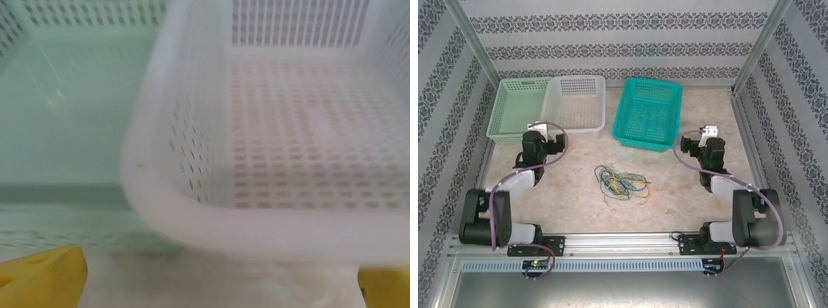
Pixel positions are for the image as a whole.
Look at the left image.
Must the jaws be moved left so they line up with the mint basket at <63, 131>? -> Yes.
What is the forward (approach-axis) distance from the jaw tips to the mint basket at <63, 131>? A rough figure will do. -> ~20 centimetres.
